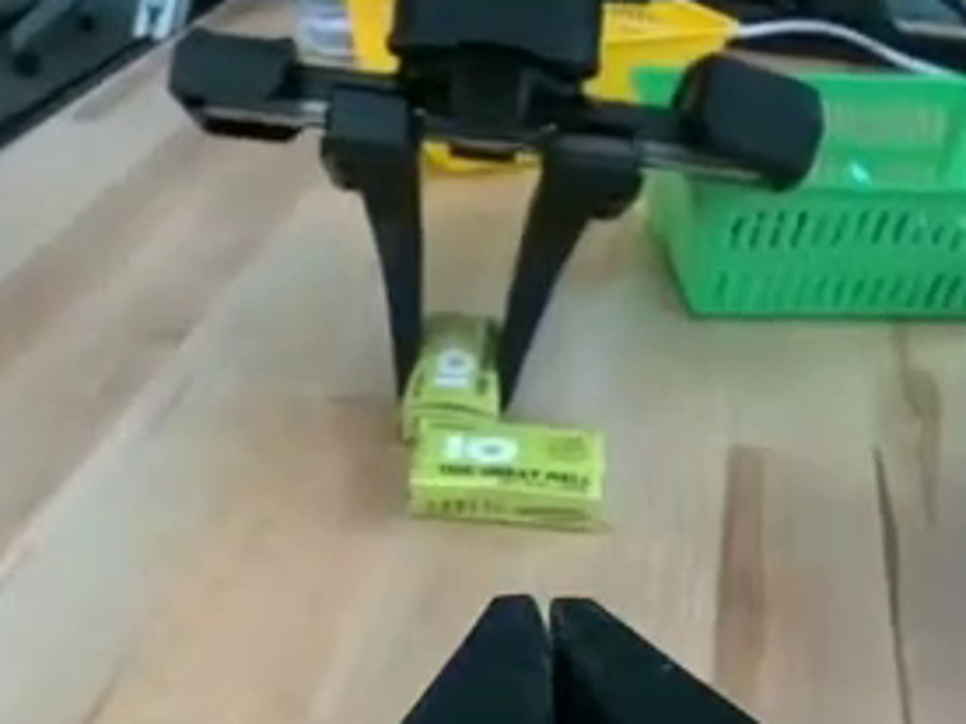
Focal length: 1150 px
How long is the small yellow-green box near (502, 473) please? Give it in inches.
2.0 inches.
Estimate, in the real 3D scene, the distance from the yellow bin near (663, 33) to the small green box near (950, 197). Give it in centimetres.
17.8 centimetres.
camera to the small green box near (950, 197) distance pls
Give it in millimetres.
374 millimetres.
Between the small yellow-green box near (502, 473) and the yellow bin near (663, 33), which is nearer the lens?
The small yellow-green box.
